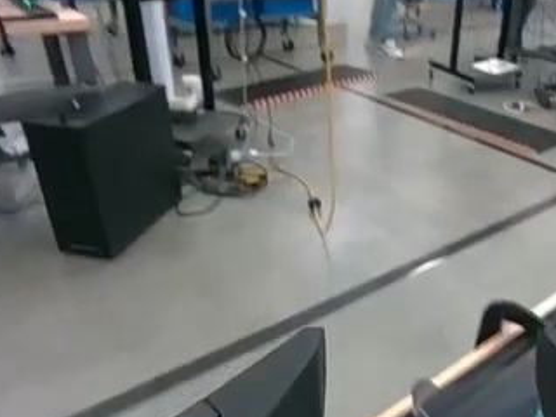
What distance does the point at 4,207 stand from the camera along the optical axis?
2832 mm

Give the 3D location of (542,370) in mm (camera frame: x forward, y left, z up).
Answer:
(93, -47, -29)

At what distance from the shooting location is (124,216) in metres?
2.445

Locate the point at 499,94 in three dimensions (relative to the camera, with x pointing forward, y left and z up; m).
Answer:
(4.306, -1.754, 0.912)

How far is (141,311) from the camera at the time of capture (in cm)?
211.1

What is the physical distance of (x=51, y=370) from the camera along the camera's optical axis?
1.860 m

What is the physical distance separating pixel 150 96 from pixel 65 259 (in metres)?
0.756

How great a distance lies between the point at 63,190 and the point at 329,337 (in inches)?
45.66

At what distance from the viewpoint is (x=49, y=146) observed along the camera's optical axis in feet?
7.286

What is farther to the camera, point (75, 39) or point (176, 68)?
point (176, 68)

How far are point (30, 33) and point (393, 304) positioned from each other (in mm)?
1738

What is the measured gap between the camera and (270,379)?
0.265ft

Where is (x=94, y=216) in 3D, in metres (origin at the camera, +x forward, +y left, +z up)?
(2.318, 0.685, -0.036)

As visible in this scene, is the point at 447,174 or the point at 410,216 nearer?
the point at 410,216

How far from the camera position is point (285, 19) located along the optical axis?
501.0 cm

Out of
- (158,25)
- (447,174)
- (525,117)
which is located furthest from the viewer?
(525,117)

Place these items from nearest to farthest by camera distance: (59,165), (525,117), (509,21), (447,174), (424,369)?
(424,369)
(59,165)
(447,174)
(525,117)
(509,21)

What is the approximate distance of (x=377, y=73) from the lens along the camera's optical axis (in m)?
4.878

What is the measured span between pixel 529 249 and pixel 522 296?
0.387 m

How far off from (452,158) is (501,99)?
1.322 meters

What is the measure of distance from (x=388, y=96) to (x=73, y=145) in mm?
2706

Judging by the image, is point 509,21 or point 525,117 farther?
point 509,21

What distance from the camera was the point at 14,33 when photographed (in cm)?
240.2
